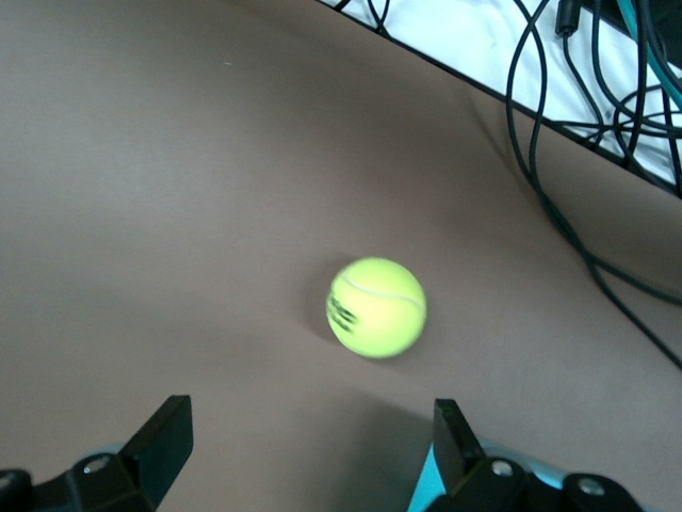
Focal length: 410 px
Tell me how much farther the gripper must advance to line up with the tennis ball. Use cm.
9.5cm.

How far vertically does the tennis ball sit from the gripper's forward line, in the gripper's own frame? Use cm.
Up by 2.3cm.

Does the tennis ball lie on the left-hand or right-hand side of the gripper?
Right.

